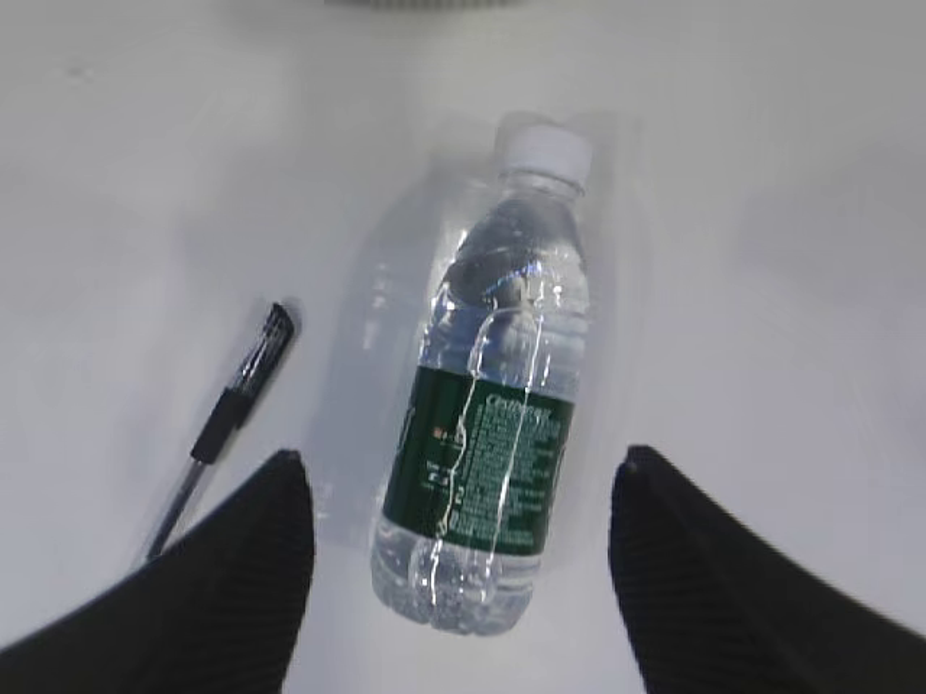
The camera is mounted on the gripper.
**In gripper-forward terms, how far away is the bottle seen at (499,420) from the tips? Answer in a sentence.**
Projected onto the approach axis, the distance from the fingertips to the bottle seen at (499,420) comes to 10.1 centimetres.

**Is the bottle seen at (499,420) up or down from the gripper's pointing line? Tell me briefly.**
It's down.

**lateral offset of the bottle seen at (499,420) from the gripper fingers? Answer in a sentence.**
The left/right displacement of the bottle seen at (499,420) relative to the tool tip is 1.5 centimetres right.

